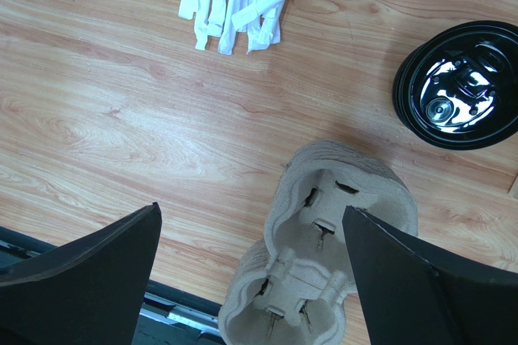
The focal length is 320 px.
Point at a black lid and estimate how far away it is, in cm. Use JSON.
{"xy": [469, 90], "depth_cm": 23.4}
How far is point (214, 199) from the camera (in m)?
0.37
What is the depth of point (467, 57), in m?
0.23
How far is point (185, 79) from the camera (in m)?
0.34
